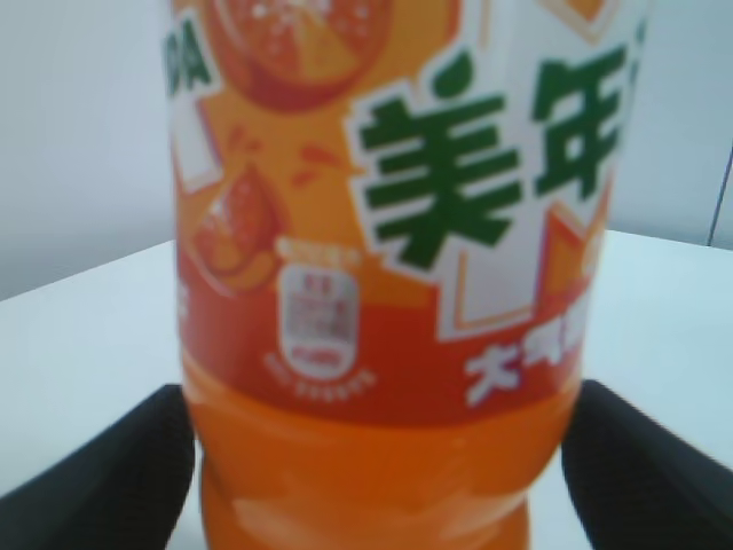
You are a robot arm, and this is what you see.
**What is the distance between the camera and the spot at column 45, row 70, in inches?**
15.4in.

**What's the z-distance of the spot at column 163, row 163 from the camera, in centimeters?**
49.1cm.

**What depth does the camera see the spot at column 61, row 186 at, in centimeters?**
41.7cm.

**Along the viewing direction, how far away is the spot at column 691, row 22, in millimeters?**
466mm.

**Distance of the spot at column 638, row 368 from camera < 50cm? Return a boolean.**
True

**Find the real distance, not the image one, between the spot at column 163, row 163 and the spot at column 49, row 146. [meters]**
0.100m.

